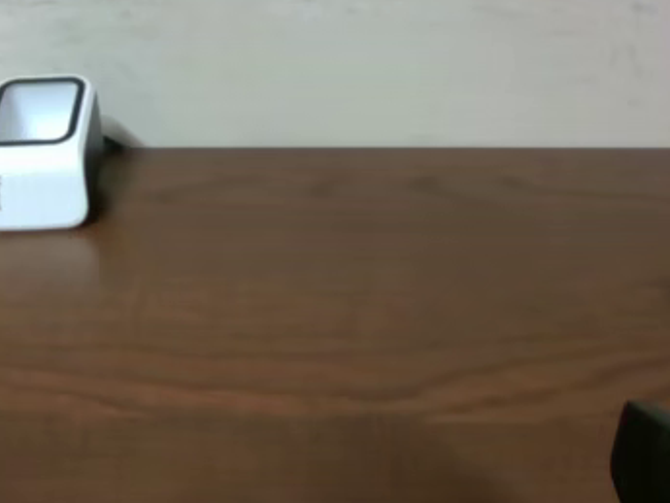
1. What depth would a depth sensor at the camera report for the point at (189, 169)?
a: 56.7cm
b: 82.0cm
a
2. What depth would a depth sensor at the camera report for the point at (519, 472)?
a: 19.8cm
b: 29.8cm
b
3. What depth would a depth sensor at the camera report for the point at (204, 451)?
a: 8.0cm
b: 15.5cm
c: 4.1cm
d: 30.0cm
d
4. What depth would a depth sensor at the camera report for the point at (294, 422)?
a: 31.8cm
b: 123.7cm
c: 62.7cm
a
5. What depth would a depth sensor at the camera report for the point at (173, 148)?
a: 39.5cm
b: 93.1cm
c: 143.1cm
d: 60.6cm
d
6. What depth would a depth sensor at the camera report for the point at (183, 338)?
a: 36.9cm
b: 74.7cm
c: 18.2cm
a
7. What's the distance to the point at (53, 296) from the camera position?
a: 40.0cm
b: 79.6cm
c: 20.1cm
a
